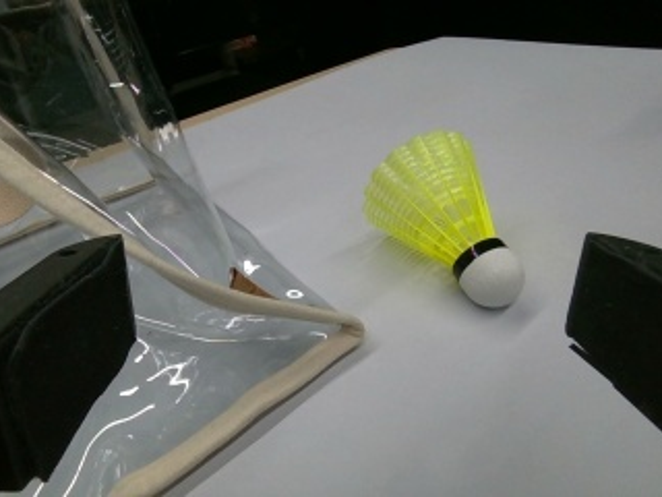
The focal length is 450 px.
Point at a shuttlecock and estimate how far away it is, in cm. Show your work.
Position in the image: (427, 206)
Opposite edges: (387, 157), (512, 253)
Size in pixels = sqrt((512 - 387)**2 + (253 - 157)**2) = 158 px
Real size ~ 7.2 cm
Distance = focal length * real size / size in pixels = 450 * 7.2 / 158 = 20.5 cm
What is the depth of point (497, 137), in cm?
34.7
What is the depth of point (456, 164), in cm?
21.3
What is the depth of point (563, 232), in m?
0.24
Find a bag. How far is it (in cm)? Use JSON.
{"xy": [40, 162], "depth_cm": 16.4}
